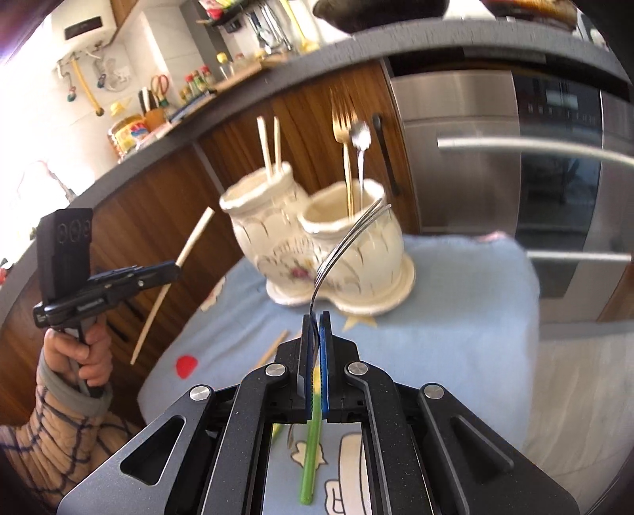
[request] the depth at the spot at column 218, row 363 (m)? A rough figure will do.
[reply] 0.27 m
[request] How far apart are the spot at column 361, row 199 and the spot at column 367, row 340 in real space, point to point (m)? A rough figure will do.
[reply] 0.14 m
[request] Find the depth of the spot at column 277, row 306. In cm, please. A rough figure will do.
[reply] 31 cm
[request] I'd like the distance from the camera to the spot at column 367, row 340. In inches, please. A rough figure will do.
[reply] 9 in
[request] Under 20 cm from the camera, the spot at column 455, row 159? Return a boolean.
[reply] False
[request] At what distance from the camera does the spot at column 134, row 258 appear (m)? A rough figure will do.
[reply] 0.41 m
